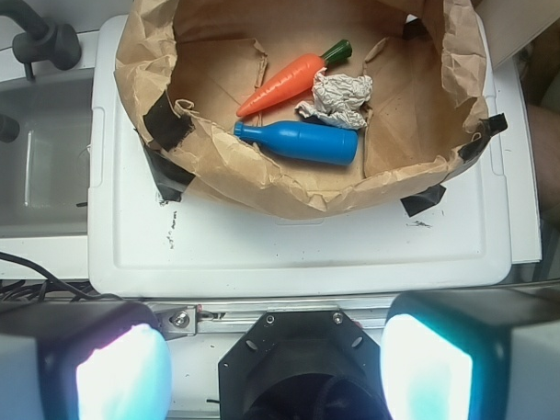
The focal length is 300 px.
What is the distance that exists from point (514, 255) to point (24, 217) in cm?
49.7

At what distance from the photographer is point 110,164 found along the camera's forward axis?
28.9 cm

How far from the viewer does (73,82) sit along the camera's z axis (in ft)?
0.999

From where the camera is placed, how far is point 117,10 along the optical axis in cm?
29.6

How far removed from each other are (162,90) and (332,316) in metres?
0.209

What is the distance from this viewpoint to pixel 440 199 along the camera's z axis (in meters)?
0.289

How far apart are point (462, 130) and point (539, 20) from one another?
0.455 feet

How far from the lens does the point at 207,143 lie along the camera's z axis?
0.594 feet

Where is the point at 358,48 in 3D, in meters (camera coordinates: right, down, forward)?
(0.078, -0.162, 0.302)

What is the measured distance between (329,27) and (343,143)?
0.429ft

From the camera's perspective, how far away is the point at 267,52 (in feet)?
0.981

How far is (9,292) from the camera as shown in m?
0.280

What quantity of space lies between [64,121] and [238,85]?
7.55 inches

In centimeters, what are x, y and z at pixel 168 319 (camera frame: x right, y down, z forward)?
(-10.2, 10.1, 27.1)

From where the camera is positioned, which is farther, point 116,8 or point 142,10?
point 116,8

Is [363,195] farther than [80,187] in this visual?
No

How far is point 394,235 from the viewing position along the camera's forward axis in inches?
11.27

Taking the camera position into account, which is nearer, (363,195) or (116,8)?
(363,195)

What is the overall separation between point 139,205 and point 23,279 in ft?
0.491

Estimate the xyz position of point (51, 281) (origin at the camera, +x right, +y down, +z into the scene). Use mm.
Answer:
(-226, 71, 278)

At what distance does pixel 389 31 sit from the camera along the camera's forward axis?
299 millimetres
